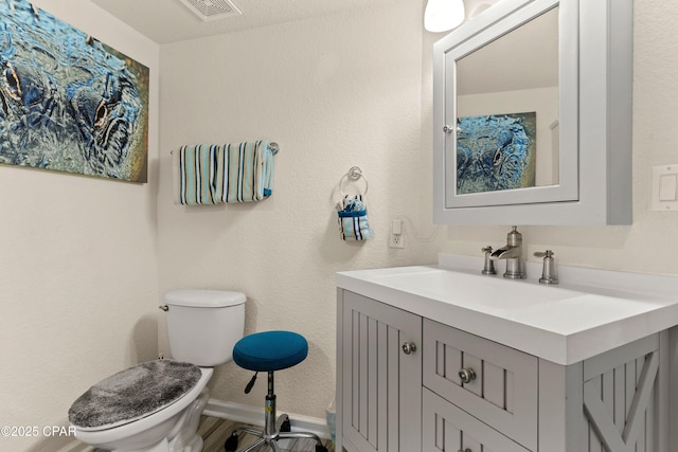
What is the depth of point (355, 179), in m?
1.62
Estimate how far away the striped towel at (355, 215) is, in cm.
152.0
